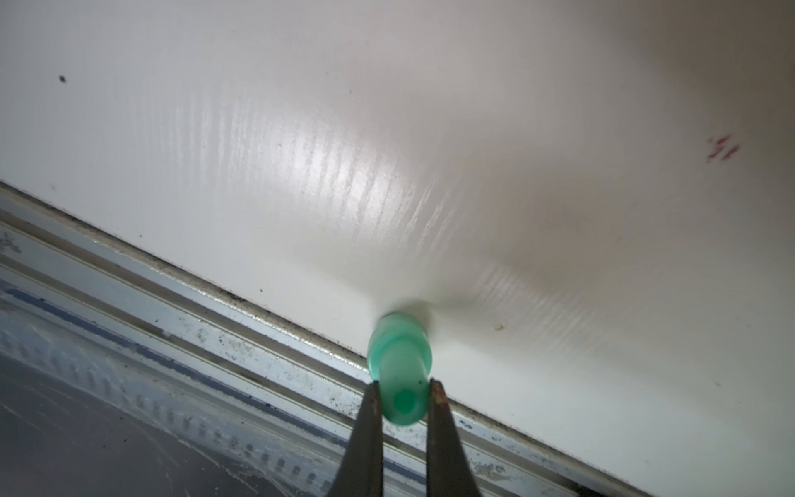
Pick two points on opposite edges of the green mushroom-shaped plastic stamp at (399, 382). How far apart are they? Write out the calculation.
Physical span ≈ 4.1 cm
Edge pixels: (399, 313), (399, 424)
Span in pixels = 424 - 313 = 111 px
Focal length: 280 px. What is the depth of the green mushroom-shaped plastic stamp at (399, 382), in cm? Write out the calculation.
Distance from the camera = focal length · physical span / span in pixels = 280 · 4.1 / 111 = 10.3 cm
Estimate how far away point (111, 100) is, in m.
0.10
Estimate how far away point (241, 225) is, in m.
0.12
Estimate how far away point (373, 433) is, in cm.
7.3
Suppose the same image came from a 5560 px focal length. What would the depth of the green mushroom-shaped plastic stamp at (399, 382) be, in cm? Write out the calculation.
Distance from the camera = focal length · physical span / span in pixels = 5560 · 4.1 / 111 = 205.4 cm
